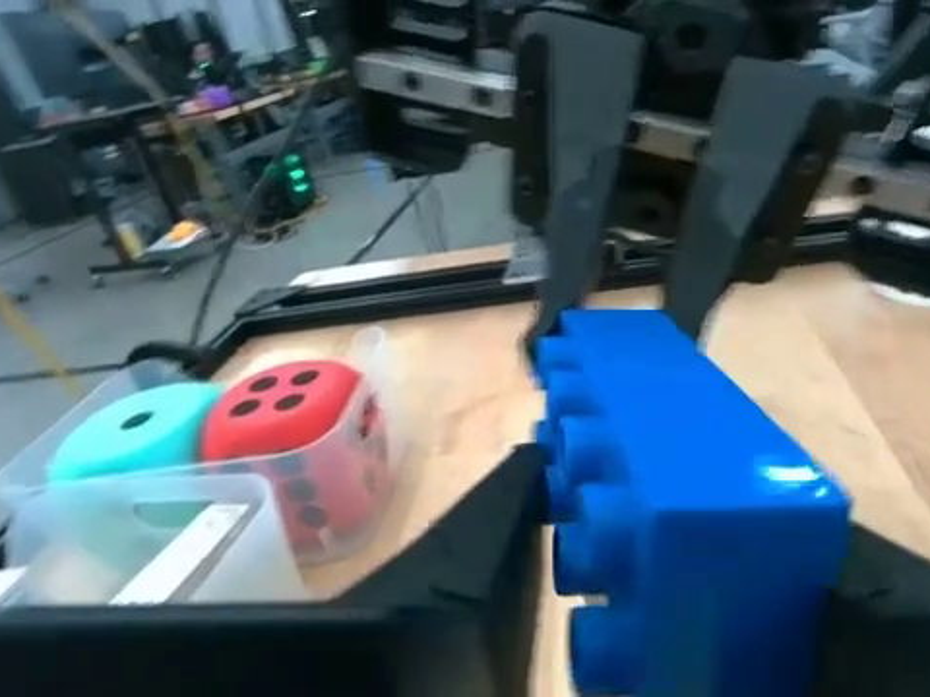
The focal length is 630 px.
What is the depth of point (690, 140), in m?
0.16
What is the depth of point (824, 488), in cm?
6.3
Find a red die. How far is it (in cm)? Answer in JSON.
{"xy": [297, 424], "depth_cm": 32.9}
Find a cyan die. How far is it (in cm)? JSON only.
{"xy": [138, 426], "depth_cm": 35.3}
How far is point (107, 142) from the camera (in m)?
3.67
